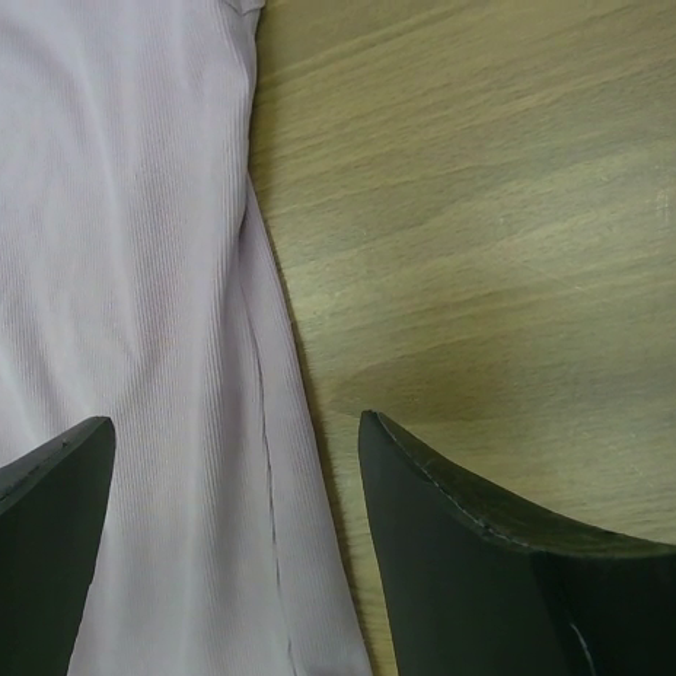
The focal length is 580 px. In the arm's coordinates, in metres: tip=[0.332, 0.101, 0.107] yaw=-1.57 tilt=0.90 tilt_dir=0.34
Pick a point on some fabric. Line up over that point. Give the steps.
Fabric: pixel (26, 244)
Going straight down, the gripper lands at: (323, 394)
Error right in the picture: about -0.142 m
Error up in the picture: about 0.068 m
Picture right, in the arm's axes = (cos(yaw), sin(yaw)) = (cos(-1.57), sin(-1.57)) = (0.001, -1.000)
Picture up, in the arm's axes = (-sin(yaw), cos(yaw)) = (1.000, 0.001)
Move = error right * picture right + error up * picture up = -0.142 * (0.001, -1.000) + 0.068 * (1.000, 0.001) = (0.068, 0.142) m
Goal = tip + move = (0.332, 0.101) + (0.068, 0.142) = (0.400, 0.243) m
Length of the move = sqrt(0.068^2 + 0.142^2) = 0.157 m
Lined up before the move (within 0.02 m)? 0.157 >= 0.02, so no
